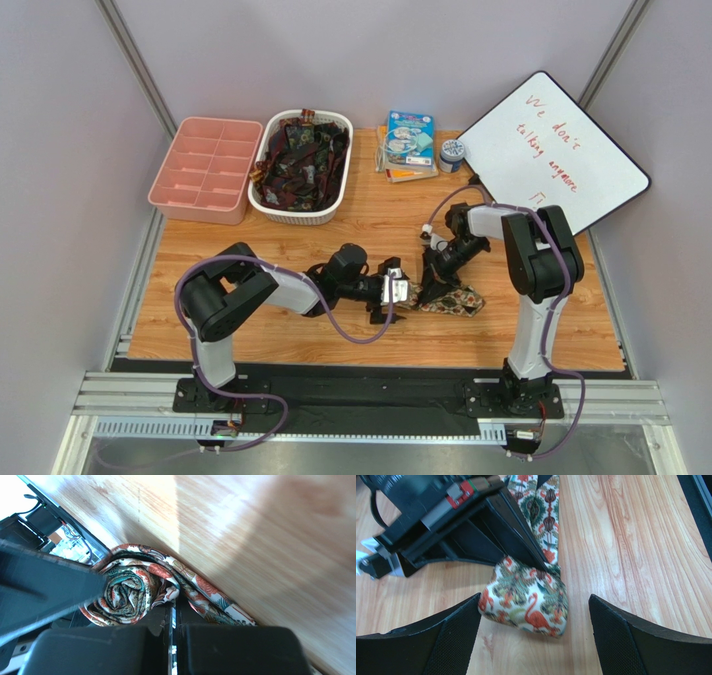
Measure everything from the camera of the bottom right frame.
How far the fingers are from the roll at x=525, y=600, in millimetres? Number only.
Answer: 24
